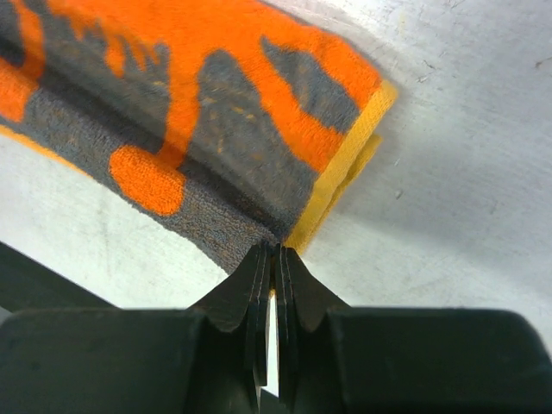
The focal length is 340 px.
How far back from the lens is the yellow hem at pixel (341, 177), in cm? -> 14 centimeters.
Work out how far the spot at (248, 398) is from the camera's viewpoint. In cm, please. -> 7 centimeters.
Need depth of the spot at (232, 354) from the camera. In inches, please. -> 2 inches.
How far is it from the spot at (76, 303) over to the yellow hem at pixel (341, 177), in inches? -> 12 inches.
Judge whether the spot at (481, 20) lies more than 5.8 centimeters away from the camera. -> Yes.
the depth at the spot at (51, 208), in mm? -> 257 millimeters.
